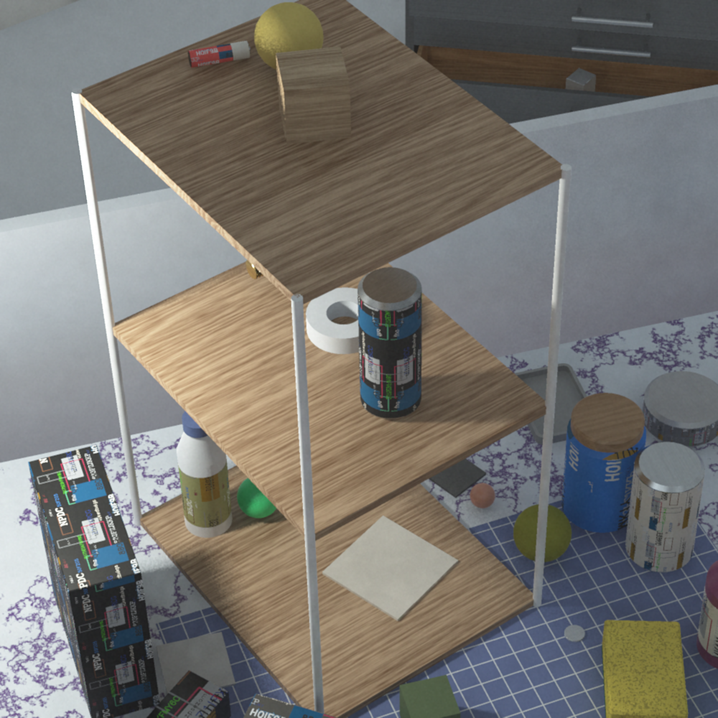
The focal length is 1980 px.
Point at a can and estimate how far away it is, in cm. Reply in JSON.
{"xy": [664, 506], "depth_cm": 185.3}
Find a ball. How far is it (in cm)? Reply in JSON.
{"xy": [286, 31], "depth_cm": 159.2}
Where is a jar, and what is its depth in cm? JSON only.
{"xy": [602, 461], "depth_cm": 188.4}
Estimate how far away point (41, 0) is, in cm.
399.3
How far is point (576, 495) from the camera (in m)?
1.935
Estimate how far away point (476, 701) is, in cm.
181.5
